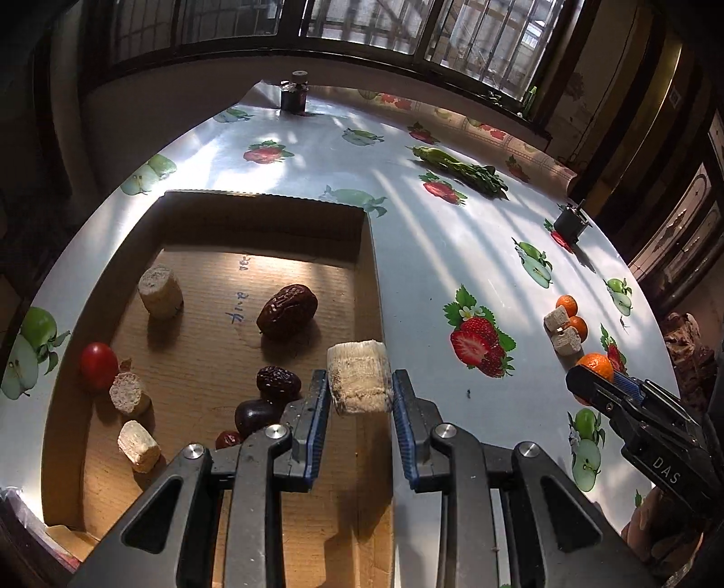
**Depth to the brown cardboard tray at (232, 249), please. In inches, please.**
~9 inches

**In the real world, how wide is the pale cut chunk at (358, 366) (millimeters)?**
~26 millimeters

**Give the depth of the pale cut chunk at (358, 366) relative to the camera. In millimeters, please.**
~116 millimeters

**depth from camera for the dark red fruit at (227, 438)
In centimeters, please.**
~13 centimeters

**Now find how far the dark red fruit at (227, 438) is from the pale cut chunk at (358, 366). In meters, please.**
~0.09 meters

